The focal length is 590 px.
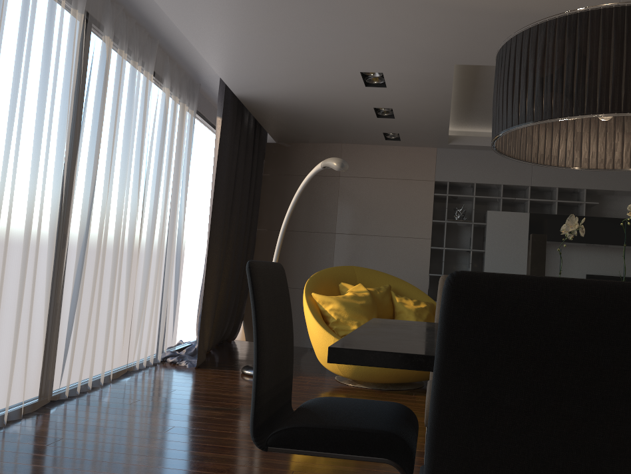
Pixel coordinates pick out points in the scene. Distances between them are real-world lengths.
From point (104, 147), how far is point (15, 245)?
3.64ft

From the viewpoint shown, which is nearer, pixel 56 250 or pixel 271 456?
pixel 271 456

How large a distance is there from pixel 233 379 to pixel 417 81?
285 centimetres

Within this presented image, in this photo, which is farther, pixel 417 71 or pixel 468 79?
pixel 468 79

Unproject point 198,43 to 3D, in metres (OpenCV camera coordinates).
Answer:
(-0.83, -1.39, 4.30)

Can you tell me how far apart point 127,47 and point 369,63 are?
176cm

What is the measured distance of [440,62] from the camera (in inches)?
164

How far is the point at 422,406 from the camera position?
4.26 m

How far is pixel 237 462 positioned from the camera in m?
2.89

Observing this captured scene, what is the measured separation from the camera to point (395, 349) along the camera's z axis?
4.86 ft

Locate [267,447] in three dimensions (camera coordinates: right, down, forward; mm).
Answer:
(-142, 629, 1793)

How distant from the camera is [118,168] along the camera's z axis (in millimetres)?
4458

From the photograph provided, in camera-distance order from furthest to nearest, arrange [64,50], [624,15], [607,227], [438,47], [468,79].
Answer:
[607,227] → [468,79] → [438,47] → [64,50] → [624,15]

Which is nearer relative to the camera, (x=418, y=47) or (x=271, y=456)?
(x=271, y=456)

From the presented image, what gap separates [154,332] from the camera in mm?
5335

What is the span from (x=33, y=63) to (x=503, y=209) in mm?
5357

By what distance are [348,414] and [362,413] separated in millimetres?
50

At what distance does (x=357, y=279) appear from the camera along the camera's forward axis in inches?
224

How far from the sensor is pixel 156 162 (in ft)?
16.7

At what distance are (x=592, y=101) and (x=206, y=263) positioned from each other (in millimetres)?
4330

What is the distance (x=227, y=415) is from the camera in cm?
377

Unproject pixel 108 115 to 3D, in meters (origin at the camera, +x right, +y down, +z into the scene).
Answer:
(-1.42, -0.84, 4.25)

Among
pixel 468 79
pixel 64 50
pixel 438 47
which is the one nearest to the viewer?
pixel 64 50
